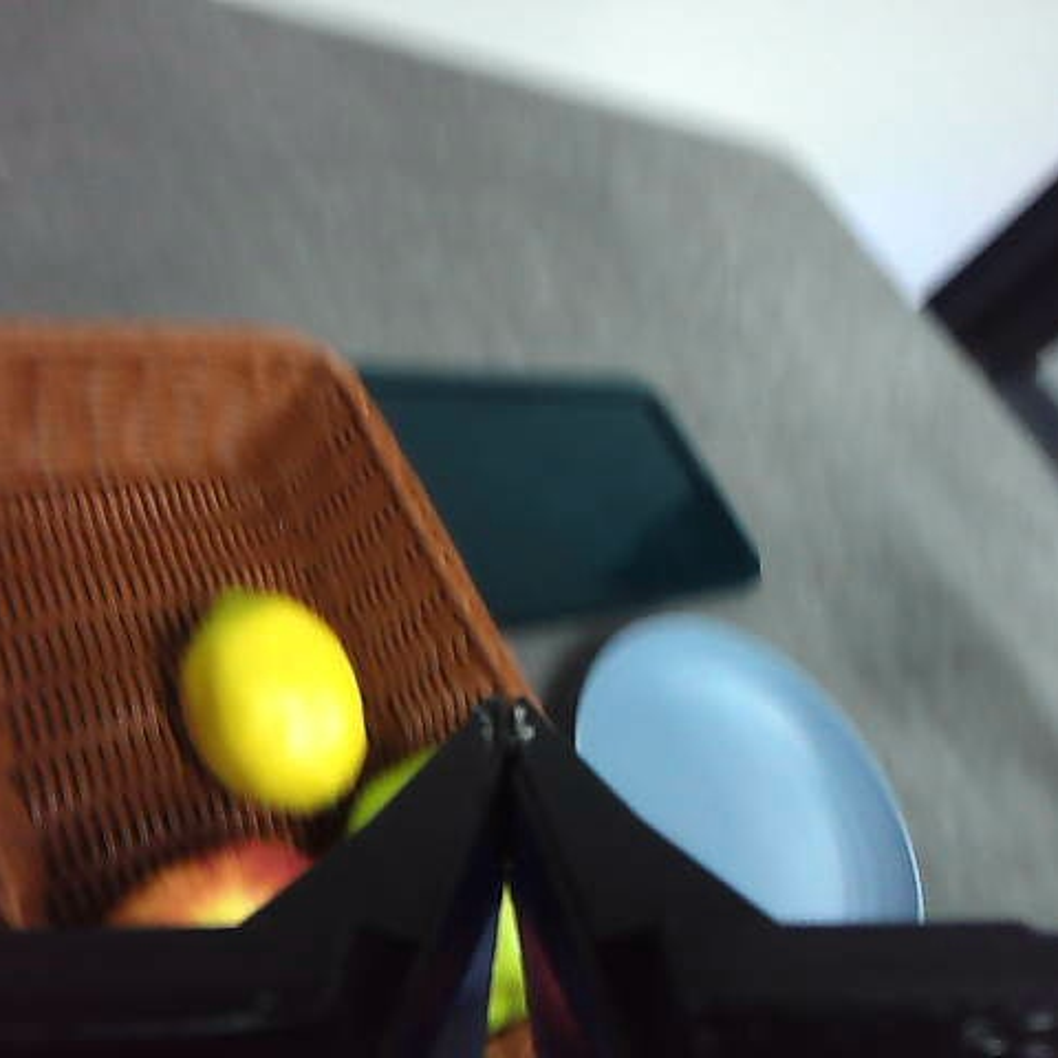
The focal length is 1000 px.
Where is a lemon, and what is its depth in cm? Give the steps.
Position in the image: (272, 695)
Edges: (256, 593), (287, 809)
Size in the image = √((287 − 256)² + (809 − 593)²) = 218 px
Real size ≈ 7.1 cm
Distance from the camera = focal length × real size ÷ size in the image = 1000 × 7.1 ÷ 218 = 32.6 cm
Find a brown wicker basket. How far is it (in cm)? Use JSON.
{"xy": [51, 490], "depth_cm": 37.6}
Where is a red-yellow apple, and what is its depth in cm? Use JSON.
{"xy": [221, 887], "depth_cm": 25.7}
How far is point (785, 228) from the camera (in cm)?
96.6
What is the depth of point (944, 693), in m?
0.64
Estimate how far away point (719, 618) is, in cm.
55.9
